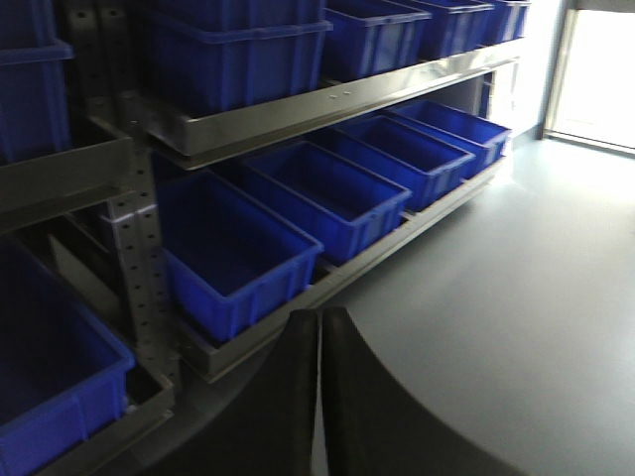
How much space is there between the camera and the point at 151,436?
119.4 cm

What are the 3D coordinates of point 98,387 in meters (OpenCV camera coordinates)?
(-0.405, 0.308, 0.918)

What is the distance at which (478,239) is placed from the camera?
216.8 cm

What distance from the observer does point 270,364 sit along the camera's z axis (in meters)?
0.090

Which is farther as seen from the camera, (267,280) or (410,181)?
(410,181)

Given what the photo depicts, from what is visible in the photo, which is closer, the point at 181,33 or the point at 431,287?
the point at 181,33

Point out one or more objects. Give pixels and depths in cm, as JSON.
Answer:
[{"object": "floor", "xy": [496, 298], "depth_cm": 178.9}]

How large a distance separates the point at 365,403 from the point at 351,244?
1382 mm

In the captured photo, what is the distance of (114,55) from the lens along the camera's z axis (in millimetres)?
879

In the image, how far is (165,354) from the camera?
118.6 cm

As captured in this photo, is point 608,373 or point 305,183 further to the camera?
point 305,183

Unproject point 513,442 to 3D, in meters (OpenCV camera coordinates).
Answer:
(0.502, 0.566, 1.266)

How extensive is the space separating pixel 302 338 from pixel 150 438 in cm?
127.0

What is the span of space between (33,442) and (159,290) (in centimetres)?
33.7

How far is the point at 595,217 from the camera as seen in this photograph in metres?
2.558

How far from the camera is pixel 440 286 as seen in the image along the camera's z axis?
1.782 metres

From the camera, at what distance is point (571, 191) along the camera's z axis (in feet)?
9.221

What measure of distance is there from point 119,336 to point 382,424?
3.725ft
